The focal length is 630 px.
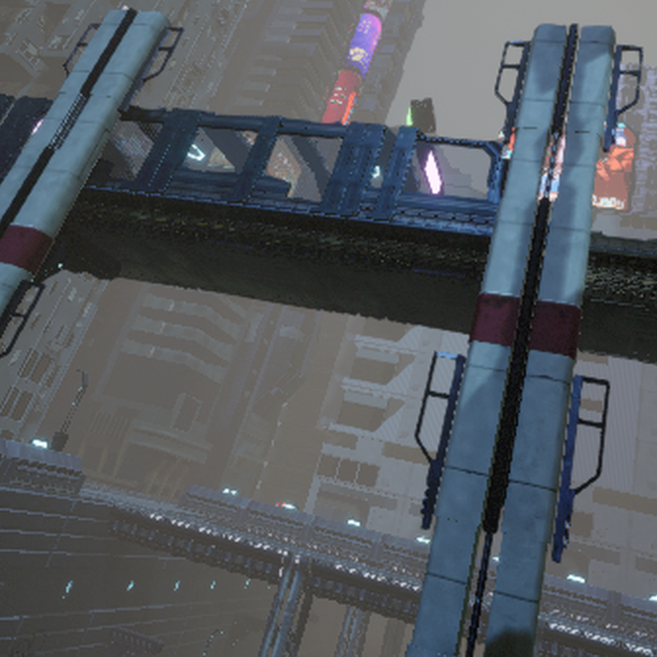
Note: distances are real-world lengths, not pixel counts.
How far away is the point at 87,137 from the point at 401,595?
96.4 ft

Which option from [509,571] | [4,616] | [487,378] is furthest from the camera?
[4,616]

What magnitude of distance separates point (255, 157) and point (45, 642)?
1396 inches

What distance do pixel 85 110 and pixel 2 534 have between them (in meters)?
26.3

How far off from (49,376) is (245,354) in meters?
27.5

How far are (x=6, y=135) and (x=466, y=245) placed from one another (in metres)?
15.8

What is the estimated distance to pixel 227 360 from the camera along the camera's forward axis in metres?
83.0

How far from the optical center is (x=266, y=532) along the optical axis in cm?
5605

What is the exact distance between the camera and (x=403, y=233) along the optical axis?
614 inches

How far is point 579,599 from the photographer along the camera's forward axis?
1836 inches

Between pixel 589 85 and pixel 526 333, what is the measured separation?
675 centimetres

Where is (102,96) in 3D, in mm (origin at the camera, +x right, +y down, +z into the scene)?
(-6627, -7046, 19283)

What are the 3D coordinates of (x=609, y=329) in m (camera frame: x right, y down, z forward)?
(7.38, 0.03, 15.65)

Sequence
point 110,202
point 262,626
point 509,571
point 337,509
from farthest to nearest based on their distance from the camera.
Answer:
point 337,509 → point 262,626 → point 110,202 → point 509,571

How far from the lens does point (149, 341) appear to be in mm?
77619

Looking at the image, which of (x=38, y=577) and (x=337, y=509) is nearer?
(x=38, y=577)

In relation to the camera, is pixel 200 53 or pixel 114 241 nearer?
pixel 114 241

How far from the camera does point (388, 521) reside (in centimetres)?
7850

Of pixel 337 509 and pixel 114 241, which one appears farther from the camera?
pixel 337 509

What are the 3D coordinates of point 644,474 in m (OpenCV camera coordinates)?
(36.31, 16.55, 70.06)

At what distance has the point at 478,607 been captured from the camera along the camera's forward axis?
11317mm

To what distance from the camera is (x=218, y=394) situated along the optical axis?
82.2 metres

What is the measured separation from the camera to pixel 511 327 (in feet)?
41.8
